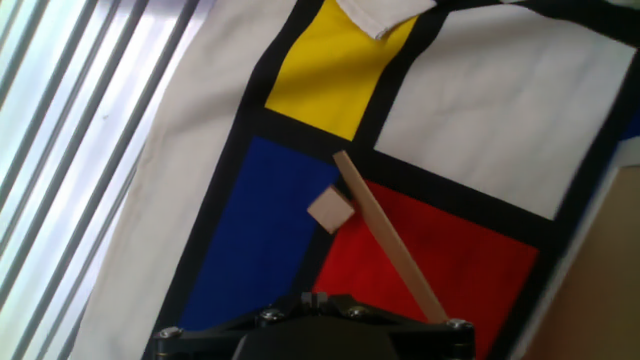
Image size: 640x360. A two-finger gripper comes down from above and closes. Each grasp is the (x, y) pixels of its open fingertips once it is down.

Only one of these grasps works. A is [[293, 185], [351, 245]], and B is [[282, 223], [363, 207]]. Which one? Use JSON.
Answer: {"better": "A", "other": "blocked"}

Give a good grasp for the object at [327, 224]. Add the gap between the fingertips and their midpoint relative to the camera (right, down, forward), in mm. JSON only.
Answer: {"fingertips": [[320, 173], [344, 239]], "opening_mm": 62, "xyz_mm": [8, 27, 392]}

